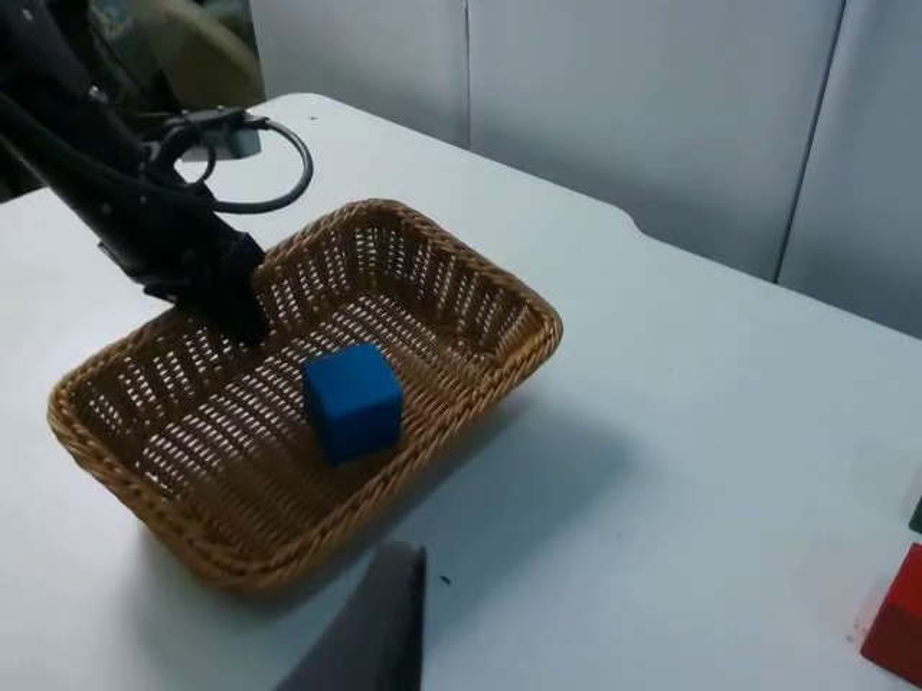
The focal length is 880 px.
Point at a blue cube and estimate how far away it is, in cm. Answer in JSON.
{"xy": [353, 395], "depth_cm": 55.8}
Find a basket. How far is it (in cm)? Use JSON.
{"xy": [183, 418], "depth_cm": 60.1}
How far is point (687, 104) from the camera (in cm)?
81.6
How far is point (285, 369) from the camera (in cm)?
64.7
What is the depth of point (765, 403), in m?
0.652
